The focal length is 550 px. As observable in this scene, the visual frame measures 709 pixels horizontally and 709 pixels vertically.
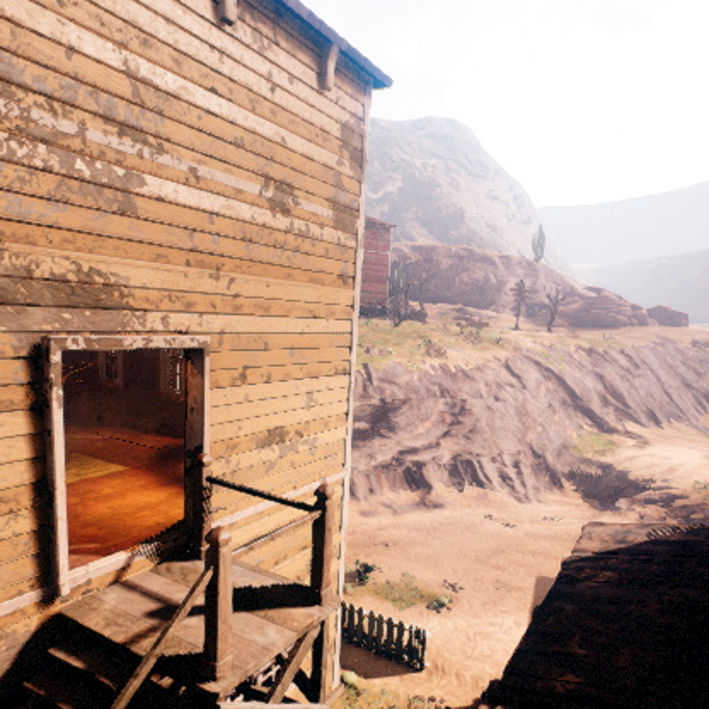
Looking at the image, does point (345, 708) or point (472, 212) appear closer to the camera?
point (345, 708)

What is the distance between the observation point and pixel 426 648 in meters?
12.1

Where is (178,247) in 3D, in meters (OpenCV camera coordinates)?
(-1.79, -1.06, 5.88)

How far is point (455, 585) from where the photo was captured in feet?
49.5

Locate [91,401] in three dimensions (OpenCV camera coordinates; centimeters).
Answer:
(-573, 109, 1231)

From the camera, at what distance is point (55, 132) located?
4805 mm

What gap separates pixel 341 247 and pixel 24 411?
4.92 m

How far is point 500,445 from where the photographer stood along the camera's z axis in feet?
83.7

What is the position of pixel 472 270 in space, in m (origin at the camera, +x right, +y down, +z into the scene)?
(12.59, -8.62, 57.65)

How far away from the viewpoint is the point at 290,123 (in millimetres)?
7184

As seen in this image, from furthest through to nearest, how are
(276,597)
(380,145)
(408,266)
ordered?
1. (380,145)
2. (408,266)
3. (276,597)

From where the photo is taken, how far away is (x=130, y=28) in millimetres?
5327

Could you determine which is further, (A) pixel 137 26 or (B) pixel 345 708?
(B) pixel 345 708

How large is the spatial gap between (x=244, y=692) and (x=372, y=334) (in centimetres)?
2654

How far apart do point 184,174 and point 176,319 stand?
4.81 ft

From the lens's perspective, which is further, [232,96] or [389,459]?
[389,459]

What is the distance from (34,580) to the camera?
4.82 metres

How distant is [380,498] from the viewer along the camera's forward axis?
2212 cm

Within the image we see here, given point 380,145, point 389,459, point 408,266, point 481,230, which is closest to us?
point 389,459

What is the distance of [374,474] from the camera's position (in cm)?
2320

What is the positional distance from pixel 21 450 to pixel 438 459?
69.2 feet

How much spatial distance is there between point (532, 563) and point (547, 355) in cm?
1752

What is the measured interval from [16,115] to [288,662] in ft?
16.7
